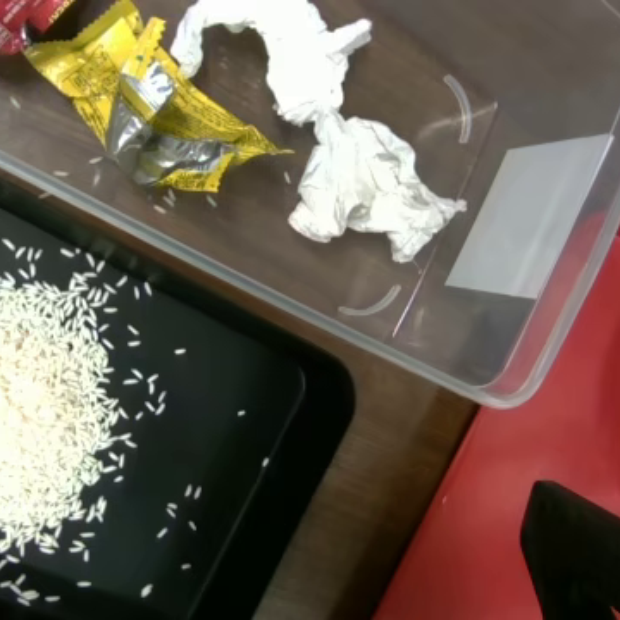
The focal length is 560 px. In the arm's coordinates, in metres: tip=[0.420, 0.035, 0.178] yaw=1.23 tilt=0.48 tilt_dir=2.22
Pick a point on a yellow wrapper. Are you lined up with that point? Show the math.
Yellow wrapper: pixel (102, 68)
Where the gripper would land: (149, 359)
Gap right in the image ≈ -0.021 m
Gap up in the image ≈ 0.132 m
Image right, in the arm's axes = (cos(yaw), sin(yaw)) = (cos(1.23), sin(1.23)) = (0.334, 0.942)
Image up, in the arm's axes = (-sin(yaw), cos(yaw)) = (-0.942, 0.334)
Move = gap right × image right + gap up × image up = -0.021 × (0.334, 0.942) + 0.132 × (-0.942, 0.334) = (-0.131, 0.024) m
Target = tip + move = (0.420, 0.035) + (-0.131, 0.024) = (0.289, 0.059) m
Length of the move = √((-0.131)² + 0.024²) = 0.133 m
Lined up (within 0.02 m)? 0.133 ≥ 0.02, so no
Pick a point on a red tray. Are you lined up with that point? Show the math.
Red tray: pixel (564, 440)
Where the gripper would land: (149, 359)
Gap right in the image ≈ 0.259 m
Gap up in the image ≈ -0.060 m
Image right, in the arm's axes = (cos(yaw), sin(yaw)) = (cos(1.23), sin(1.23)) = (0.334, 0.942)
Image up, in the arm's axes = (-sin(yaw), cos(yaw)) = (-0.942, 0.334)
Move = gap right × image right + gap up × image up = 0.259 × (0.334, 0.942) + (-0.060) × (-0.942, 0.334) = (0.143, 0.224) m
Target = tip + move = (0.420, 0.035) + (0.143, 0.224) = (0.563, 0.259) m
Length of the move = √(0.143² + 0.224²) = 0.266 m
Lined up (within 0.02 m)? 0.266 ≥ 0.02, so no
